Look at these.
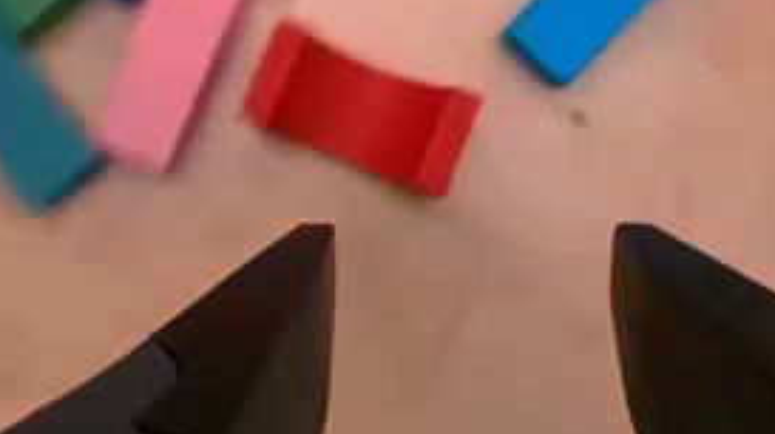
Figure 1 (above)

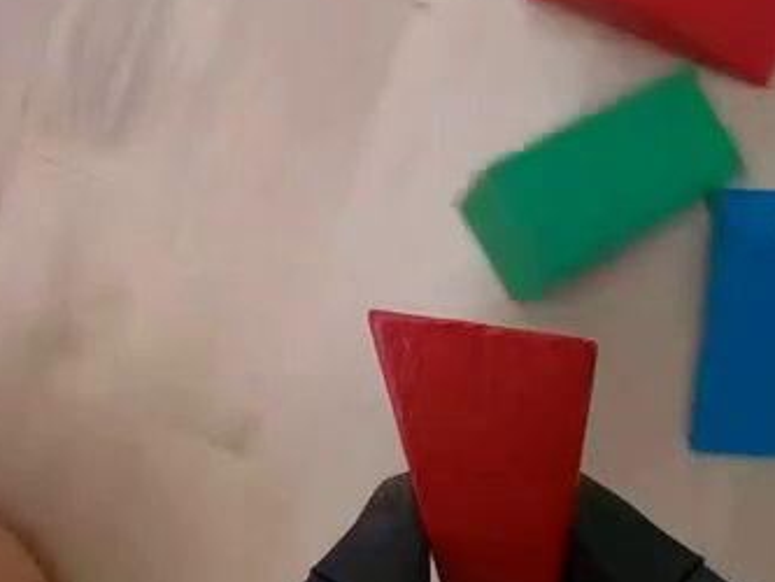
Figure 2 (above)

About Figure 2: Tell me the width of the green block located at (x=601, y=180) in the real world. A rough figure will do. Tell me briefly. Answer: Around 3 centimeters, I'd say.
